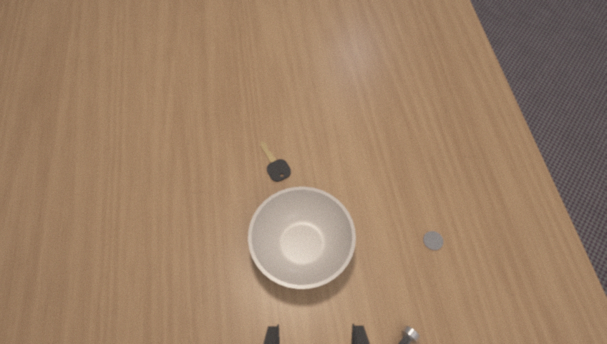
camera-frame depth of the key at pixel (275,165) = 46.3 centimetres
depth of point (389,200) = 45.0 centimetres
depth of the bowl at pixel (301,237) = 42.6 centimetres
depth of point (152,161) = 46.8 centimetres
